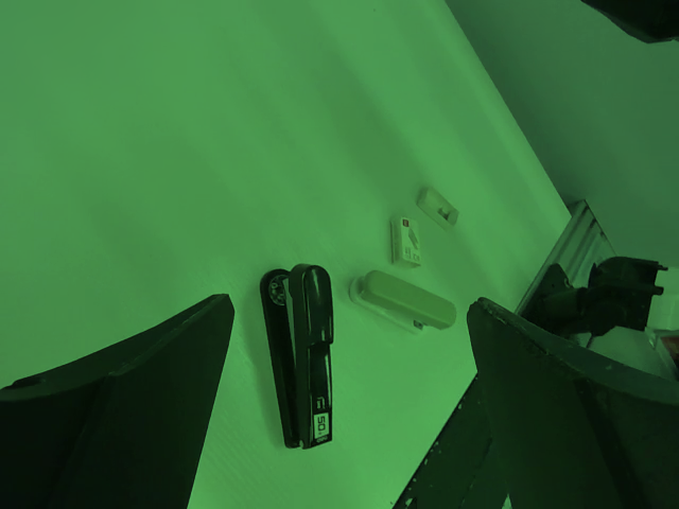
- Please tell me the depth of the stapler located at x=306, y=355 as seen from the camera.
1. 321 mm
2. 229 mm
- 1. 321 mm
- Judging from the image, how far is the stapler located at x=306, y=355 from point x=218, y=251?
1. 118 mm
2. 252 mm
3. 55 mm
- 1. 118 mm
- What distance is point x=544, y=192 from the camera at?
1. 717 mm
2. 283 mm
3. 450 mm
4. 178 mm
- 1. 717 mm
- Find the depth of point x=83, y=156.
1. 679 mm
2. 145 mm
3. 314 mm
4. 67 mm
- 3. 314 mm
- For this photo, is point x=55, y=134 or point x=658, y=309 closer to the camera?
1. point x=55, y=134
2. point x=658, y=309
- 1. point x=55, y=134
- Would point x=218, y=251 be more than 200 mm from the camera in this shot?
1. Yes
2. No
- 1. Yes
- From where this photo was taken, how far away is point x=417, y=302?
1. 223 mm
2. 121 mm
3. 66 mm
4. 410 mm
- 4. 410 mm
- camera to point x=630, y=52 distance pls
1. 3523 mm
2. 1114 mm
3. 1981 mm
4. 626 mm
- 4. 626 mm
